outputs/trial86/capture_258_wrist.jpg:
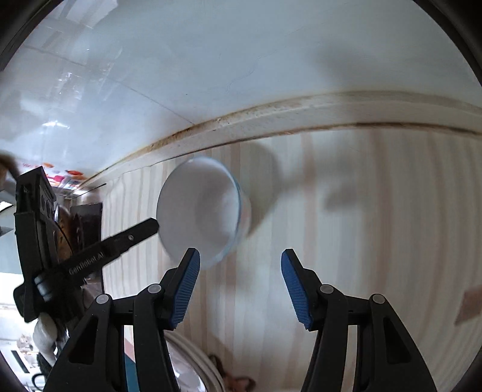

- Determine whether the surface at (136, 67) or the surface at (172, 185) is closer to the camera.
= surface at (136, 67)
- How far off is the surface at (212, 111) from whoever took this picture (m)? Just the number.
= 0.179
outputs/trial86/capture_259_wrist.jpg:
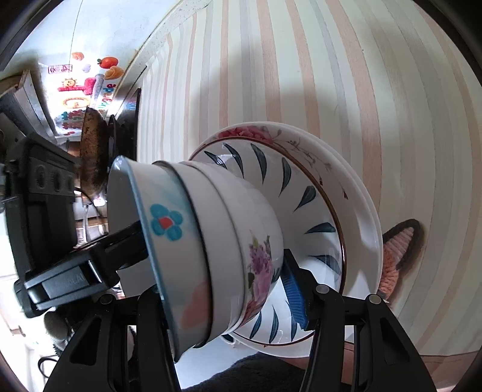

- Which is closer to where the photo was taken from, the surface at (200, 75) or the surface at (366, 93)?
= surface at (366, 93)
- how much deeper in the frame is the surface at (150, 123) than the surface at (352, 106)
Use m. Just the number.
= 0.202
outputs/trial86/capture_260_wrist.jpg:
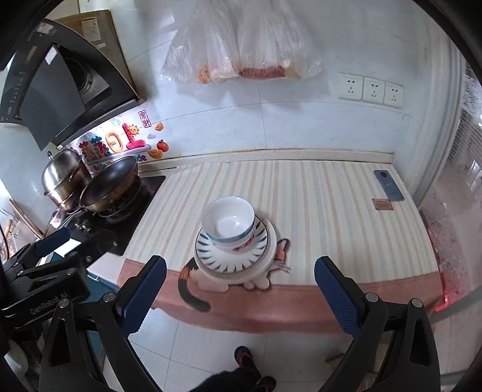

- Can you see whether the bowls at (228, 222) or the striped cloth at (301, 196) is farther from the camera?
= striped cloth
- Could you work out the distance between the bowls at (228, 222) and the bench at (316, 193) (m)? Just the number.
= 0.293
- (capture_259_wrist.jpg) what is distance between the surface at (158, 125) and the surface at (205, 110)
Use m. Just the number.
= 0.134
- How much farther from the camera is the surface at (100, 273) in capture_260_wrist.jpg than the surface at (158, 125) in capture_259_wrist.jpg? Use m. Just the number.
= 0.179
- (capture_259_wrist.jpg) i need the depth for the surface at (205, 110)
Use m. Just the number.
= 0.177
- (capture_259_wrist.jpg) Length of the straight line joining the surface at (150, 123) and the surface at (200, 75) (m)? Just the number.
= 0.162
